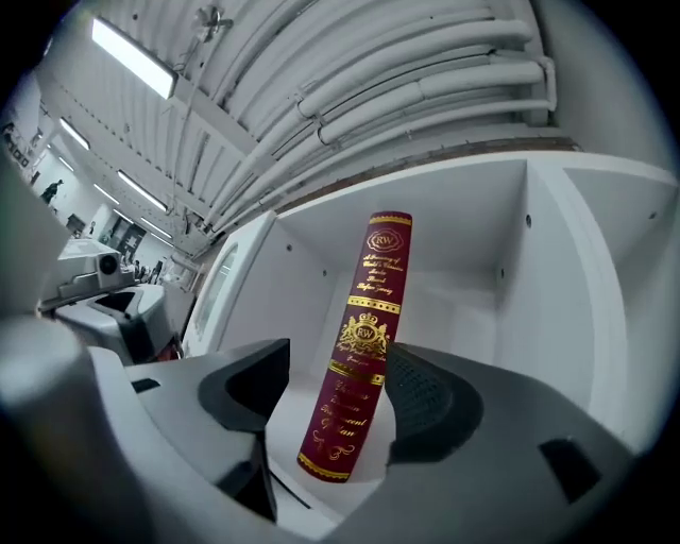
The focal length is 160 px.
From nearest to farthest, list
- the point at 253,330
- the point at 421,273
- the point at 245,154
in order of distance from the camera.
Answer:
the point at 253,330 < the point at 421,273 < the point at 245,154

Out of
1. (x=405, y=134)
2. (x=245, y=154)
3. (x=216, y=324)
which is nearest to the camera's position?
(x=216, y=324)

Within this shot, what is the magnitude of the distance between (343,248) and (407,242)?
7.45 inches

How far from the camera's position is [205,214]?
2382 millimetres

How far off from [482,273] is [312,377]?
1.518 ft

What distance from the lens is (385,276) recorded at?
14.7cm

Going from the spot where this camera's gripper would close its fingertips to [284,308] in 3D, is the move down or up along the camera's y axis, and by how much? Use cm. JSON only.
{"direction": "down", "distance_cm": 4.3}

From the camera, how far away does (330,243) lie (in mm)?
342

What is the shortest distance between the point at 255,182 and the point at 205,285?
3.409 ft

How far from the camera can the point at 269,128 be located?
101.9 cm

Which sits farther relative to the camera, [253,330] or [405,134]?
[405,134]

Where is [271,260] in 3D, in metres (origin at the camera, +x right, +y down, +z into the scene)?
(-0.129, -0.008, 0.312)

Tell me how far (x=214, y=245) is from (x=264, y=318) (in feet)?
11.83

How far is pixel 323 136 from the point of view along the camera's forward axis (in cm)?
67.0

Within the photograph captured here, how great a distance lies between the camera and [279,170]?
935mm

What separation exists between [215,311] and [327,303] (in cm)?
28.0

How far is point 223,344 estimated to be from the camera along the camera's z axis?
0.741 ft

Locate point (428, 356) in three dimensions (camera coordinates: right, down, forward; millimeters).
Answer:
(42, 41, 60)

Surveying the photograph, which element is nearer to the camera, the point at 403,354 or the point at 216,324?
the point at 403,354

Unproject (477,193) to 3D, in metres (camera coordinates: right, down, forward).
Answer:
(0.164, -0.081, 0.139)

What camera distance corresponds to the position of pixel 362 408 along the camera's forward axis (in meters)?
0.10

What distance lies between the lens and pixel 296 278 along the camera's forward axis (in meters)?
0.36

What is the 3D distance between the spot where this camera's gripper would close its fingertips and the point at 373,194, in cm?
18.1

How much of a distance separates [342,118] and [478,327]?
2.919 ft

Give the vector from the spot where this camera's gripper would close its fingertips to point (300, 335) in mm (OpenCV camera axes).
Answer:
(-77, 117, 255)

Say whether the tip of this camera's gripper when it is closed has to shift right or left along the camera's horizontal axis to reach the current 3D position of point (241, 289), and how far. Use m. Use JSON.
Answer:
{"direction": "left", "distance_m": 0.159}
